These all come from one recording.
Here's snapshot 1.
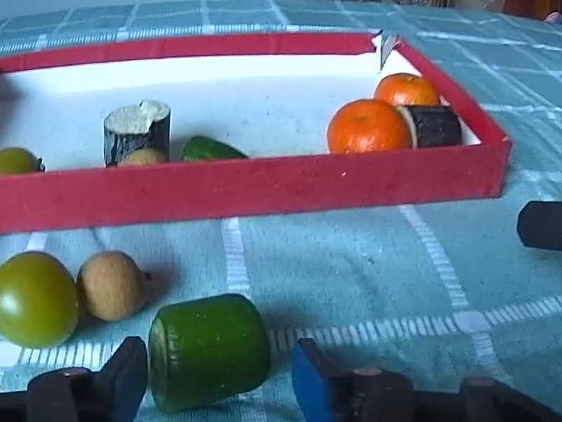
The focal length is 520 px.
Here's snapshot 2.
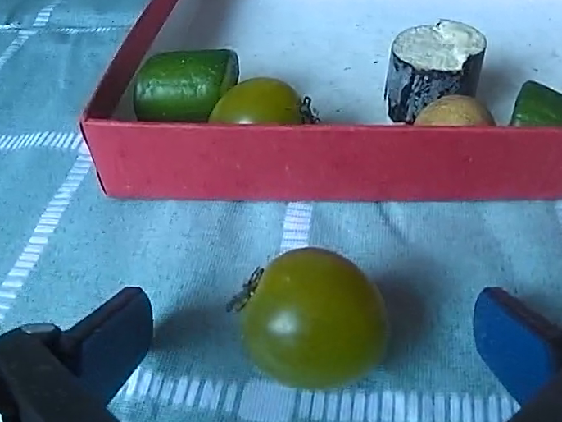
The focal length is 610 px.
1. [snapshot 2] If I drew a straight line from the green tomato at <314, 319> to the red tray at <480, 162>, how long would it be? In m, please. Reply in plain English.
The distance is about 0.082 m.
